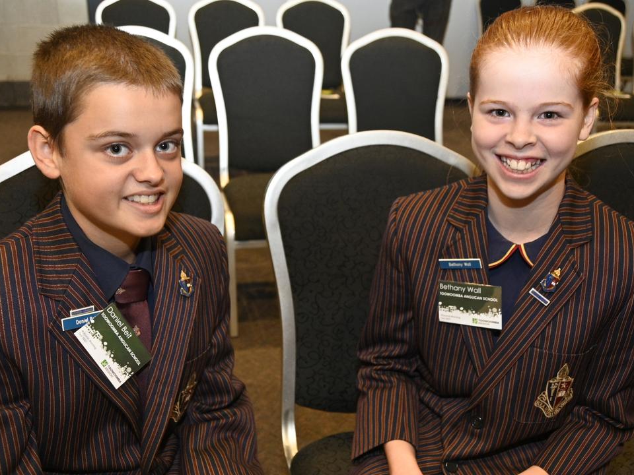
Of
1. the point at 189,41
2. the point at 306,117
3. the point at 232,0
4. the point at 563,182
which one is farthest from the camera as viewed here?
the point at 189,41

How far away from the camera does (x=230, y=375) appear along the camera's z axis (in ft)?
3.87

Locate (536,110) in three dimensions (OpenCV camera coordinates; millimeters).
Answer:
(333, -193, 1025)

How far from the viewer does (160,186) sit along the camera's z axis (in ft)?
3.26

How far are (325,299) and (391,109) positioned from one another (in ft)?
5.39

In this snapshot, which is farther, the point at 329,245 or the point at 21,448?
the point at 329,245

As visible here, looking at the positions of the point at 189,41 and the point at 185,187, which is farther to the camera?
the point at 189,41

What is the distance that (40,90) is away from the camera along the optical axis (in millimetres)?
979

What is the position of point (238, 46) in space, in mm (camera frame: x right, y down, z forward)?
(-306, -743, 2656)

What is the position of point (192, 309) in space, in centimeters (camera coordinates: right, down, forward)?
(-20, 11, 108)

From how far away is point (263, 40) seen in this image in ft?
8.80

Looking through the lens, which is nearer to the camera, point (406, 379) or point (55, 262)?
point (55, 262)

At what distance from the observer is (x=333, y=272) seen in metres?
1.31

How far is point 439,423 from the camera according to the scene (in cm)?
117

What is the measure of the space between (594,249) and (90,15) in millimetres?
5611

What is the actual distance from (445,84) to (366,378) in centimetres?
186

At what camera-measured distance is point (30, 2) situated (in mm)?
5749

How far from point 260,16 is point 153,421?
325cm

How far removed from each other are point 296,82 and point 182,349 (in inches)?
72.8

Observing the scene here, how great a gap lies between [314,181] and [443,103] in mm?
1729

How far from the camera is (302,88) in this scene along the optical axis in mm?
2731

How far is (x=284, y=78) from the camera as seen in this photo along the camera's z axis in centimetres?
270

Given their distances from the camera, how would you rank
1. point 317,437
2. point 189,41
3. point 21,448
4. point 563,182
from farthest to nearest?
point 189,41
point 317,437
point 563,182
point 21,448
